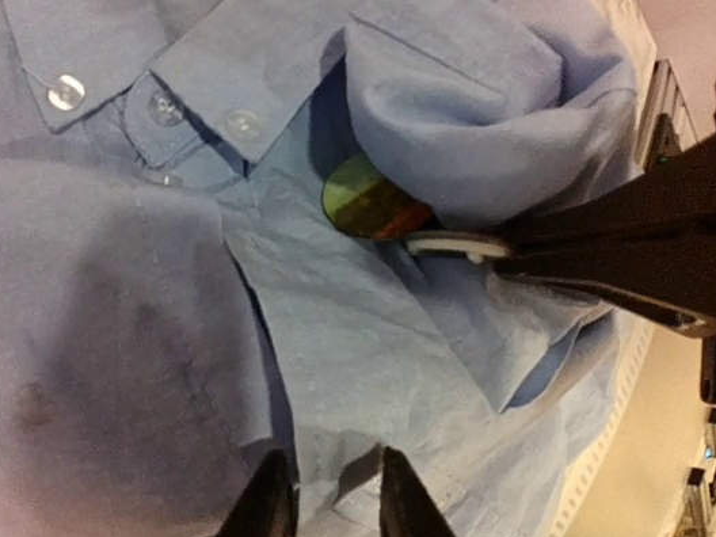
Input: is the shirt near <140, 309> on the gripper's right side
(Y/N)
Output: N.
Input: How far are you from the white button near <68, 92>? Measure from the fingertips. Give it in millimetres.
Output: 128
Input: So how far away from us is the shirt in this picture, in millimetres?
Output: 103
Input: As the gripper's camera sees it, which way, up or down, to aim at the shirt?
Output: up
